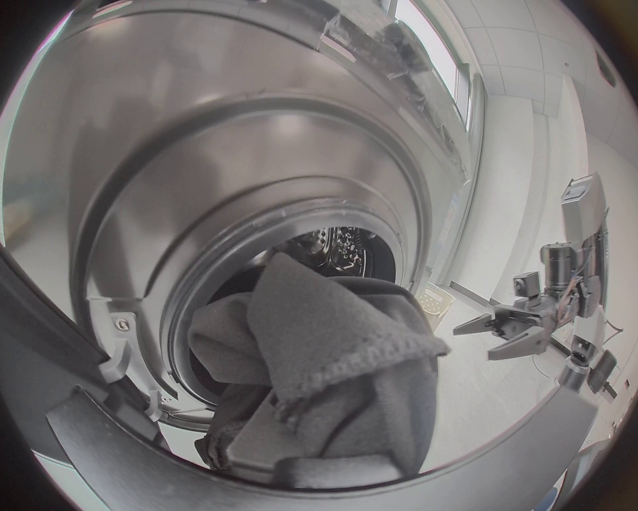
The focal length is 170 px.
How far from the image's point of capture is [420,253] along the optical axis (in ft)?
0.848

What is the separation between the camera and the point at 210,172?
76mm

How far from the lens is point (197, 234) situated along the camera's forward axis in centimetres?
8.6

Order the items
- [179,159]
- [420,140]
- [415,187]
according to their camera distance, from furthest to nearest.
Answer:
[415,187], [420,140], [179,159]

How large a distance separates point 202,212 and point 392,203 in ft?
0.557

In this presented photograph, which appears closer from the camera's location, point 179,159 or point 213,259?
point 179,159

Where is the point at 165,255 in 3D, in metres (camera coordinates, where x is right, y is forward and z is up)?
(-0.087, 0.079, -0.001)

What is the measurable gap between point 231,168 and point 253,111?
0.033m

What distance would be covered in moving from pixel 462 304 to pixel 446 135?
6.770 feet

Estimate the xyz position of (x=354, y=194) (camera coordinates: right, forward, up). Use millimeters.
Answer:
(30, 138, 51)

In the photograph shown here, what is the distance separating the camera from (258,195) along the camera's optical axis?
98 mm

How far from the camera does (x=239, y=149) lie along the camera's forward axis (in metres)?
0.079

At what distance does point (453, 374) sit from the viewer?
639mm

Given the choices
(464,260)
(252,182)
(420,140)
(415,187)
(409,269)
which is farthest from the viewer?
(464,260)

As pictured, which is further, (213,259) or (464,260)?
(464,260)

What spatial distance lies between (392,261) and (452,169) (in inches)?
7.03

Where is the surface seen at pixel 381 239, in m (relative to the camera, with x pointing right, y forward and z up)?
(0.071, 0.188, 0.018)

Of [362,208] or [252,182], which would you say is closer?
[252,182]

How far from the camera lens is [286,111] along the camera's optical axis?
0.261 feet

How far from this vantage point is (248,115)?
0.232ft

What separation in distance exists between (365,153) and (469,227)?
242.3 cm

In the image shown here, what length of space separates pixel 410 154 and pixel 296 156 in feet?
0.403

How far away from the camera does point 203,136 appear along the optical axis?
65 mm
